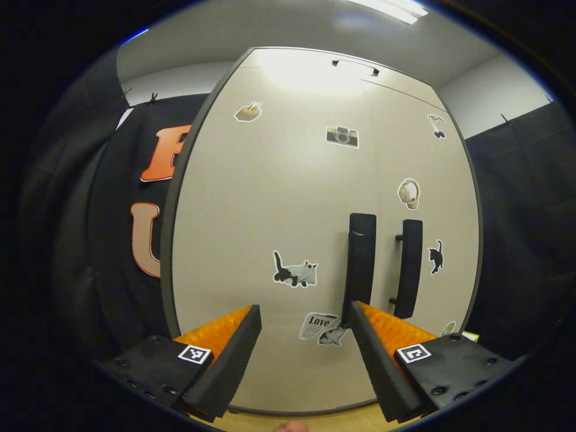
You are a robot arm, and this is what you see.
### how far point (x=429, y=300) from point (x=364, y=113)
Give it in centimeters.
~35.2cm

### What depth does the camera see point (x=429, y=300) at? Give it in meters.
~0.205m

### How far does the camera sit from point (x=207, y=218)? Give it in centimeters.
~21.0cm

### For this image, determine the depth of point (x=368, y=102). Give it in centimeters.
~25.7cm

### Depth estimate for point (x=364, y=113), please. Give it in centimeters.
~25.0cm

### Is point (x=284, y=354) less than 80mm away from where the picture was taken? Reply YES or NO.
NO

